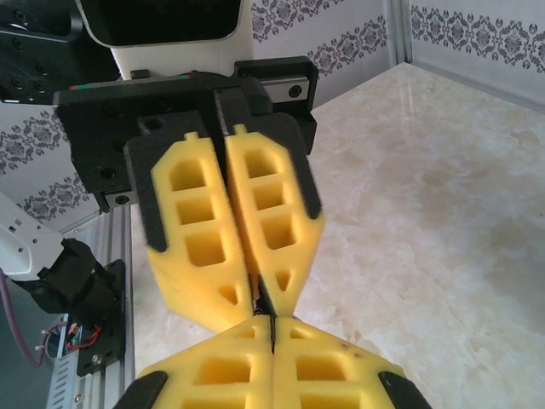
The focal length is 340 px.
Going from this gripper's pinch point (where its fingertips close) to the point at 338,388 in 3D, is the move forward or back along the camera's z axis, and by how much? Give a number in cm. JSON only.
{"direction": "back", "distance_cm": 3.5}

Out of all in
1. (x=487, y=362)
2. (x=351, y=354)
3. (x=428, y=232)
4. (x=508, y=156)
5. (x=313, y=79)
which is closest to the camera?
(x=351, y=354)

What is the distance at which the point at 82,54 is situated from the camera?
6.79 inches

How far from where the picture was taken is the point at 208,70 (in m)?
0.135

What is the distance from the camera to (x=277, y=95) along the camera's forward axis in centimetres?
14.3

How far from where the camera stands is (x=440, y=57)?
0.705 meters

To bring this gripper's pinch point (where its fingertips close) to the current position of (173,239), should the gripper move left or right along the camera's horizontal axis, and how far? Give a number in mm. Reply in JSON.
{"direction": "left", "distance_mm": 29}

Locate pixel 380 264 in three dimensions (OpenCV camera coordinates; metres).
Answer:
(0.138, 0.073, 0.430)

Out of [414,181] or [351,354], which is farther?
[414,181]

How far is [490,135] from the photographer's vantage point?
51.7 centimetres

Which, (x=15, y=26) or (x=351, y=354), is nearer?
(x=351, y=354)

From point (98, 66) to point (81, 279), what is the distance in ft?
1.209

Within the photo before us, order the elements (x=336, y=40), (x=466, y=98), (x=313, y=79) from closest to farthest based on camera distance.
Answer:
(x=313, y=79) < (x=466, y=98) < (x=336, y=40)

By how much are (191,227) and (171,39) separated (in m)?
0.068

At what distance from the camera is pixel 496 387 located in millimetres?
302

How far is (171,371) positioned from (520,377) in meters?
0.362

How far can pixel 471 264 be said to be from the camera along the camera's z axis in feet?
1.275

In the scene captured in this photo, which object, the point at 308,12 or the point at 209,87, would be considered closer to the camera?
the point at 209,87

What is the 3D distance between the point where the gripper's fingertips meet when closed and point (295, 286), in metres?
0.015

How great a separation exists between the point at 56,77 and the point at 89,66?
0.019 m

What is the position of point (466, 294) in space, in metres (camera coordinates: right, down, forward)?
(0.214, 0.095, 0.367)

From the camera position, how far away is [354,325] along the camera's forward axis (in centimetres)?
38.6

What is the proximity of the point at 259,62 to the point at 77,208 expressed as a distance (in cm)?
75.7

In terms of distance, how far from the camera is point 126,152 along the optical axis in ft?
0.338

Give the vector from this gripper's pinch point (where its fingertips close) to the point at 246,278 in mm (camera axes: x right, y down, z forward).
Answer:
(-8, -15, 2)

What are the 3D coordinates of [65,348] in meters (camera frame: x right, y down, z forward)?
(-0.319, 0.218, 0.512)

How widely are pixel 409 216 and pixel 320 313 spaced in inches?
7.24
